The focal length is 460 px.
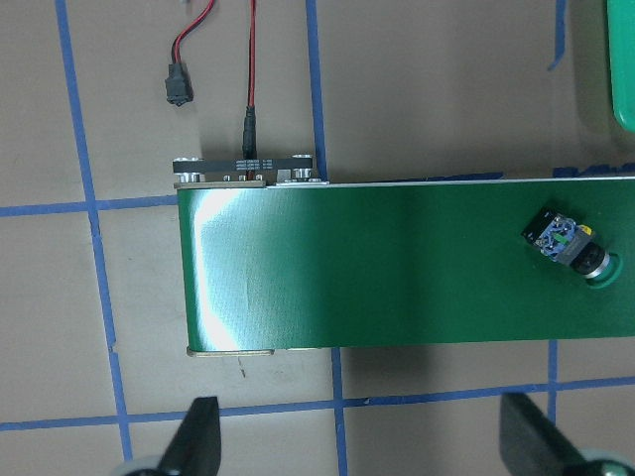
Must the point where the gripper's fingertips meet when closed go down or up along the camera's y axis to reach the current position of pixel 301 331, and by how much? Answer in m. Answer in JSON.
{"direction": "down", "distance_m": 0.026}

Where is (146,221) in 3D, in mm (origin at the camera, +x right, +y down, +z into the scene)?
(-179, -19, 474)

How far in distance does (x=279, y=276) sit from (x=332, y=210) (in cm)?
7.6

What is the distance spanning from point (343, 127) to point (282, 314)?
7.70 inches

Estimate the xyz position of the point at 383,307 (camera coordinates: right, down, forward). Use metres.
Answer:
(0.057, 0.062, 0.418)

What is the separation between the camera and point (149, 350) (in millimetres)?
498

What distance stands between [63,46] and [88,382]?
34.9 cm

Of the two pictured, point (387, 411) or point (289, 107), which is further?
point (387, 411)

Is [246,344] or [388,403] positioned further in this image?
[388,403]

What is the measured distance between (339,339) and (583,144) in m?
0.319

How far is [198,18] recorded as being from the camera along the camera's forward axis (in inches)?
17.30

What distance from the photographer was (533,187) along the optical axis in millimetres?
404

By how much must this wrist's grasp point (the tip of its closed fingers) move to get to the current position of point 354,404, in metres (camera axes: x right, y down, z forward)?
(0.026, 0.126, 0.352)

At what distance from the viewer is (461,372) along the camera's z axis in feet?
1.667

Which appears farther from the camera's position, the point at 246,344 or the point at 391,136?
the point at 391,136

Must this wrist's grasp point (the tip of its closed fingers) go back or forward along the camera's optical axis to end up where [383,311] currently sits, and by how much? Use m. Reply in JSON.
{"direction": "forward", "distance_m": 0.258}

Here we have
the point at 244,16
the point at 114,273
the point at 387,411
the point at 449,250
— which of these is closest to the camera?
the point at 449,250

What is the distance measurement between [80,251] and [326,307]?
0.875 feet

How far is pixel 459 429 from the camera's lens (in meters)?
0.520

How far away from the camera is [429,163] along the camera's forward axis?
470mm

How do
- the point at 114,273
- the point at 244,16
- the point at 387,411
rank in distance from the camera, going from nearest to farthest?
the point at 244,16 → the point at 114,273 → the point at 387,411

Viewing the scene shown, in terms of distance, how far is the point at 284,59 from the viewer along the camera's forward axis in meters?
0.450

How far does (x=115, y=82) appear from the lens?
1.479ft

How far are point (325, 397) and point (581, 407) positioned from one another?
0.950 ft

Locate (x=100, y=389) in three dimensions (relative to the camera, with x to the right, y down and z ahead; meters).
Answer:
(-0.241, 0.164, 0.504)

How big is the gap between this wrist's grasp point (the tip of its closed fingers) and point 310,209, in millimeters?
258

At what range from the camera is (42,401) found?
505 mm
